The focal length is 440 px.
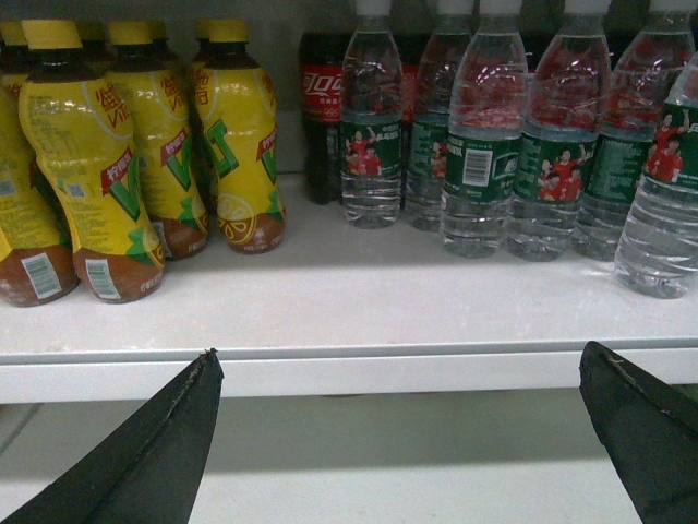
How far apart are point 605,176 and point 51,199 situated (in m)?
0.466

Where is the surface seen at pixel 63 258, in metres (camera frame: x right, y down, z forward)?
(-0.243, -0.015, 0.356)

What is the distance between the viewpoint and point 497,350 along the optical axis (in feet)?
1.067

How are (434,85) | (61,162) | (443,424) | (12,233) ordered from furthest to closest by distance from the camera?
(443,424) → (434,85) → (12,233) → (61,162)

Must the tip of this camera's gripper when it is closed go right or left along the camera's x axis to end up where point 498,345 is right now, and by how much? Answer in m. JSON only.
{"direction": "right", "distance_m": 0.094}

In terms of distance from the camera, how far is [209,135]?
0.370 m

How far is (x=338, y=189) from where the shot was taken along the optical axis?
0.529 meters

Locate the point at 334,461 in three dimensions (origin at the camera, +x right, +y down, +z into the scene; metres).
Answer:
(-0.030, 0.217, 0.510)

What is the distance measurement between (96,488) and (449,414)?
550mm

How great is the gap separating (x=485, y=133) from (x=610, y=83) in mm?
106

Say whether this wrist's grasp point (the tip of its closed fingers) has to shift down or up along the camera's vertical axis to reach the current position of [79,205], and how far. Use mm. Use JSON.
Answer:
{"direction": "up", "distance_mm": 74}

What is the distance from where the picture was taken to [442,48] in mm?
390

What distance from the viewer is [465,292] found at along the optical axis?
1.247 ft

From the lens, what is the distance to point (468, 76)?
35.7 cm

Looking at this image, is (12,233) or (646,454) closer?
(646,454)

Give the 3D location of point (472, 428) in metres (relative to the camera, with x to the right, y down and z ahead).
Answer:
(0.142, 0.192, 0.549)

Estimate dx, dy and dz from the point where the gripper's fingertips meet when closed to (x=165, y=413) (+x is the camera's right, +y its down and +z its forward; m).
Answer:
(-0.043, 0.002, -0.024)

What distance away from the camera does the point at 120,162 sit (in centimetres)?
31.3

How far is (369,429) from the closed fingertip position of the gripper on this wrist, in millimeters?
480

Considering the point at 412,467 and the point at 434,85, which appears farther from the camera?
the point at 412,467

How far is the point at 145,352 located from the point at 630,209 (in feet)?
1.321

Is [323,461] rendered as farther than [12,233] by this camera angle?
Yes

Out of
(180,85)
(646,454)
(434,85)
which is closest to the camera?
(646,454)

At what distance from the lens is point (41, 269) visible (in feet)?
1.131

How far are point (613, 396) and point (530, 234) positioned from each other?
1.135 ft

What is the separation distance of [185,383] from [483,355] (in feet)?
0.875

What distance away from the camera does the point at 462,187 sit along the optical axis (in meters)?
0.393
